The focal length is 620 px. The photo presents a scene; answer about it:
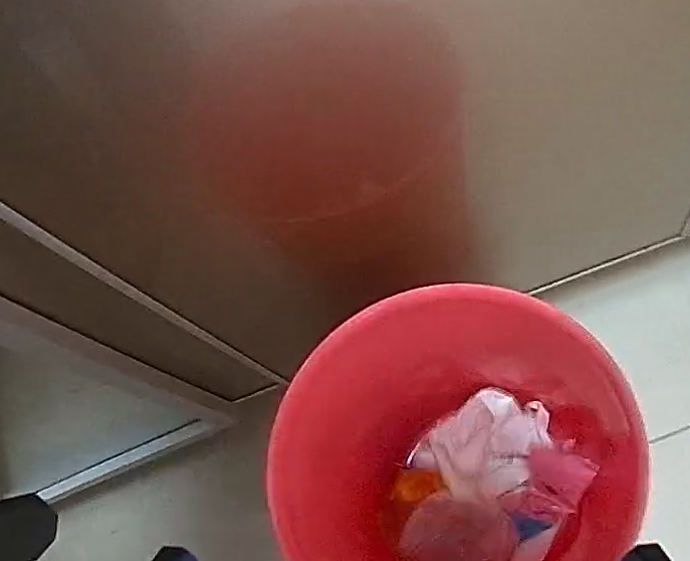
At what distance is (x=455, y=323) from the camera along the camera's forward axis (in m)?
0.381

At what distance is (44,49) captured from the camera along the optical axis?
182 mm

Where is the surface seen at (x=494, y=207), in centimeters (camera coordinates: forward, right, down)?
(37.0, 9.1, -4.6)

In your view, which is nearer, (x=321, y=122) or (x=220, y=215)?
(x=321, y=122)

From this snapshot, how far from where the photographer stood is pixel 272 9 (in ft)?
0.664

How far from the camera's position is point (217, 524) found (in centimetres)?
58.2

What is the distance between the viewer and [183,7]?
0.189 metres

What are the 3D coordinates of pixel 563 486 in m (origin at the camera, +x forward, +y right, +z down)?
(0.421, 0.164, 0.152)

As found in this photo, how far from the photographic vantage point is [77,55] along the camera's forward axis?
0.191 meters

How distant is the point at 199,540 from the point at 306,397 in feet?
1.060

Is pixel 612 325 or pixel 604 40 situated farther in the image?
pixel 612 325

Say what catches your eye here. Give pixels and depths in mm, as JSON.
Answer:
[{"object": "red bucket", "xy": [328, 427], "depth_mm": 401}, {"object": "trash", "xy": [499, 478], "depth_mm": 454}]

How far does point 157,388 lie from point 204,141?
0.239 m

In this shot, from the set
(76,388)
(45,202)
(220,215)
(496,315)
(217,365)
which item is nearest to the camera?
(45,202)

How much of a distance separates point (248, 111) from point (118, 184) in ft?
0.217

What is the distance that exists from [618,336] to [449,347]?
0.221m

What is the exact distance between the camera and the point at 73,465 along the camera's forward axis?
54.4 centimetres

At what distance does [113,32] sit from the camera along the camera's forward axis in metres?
0.188
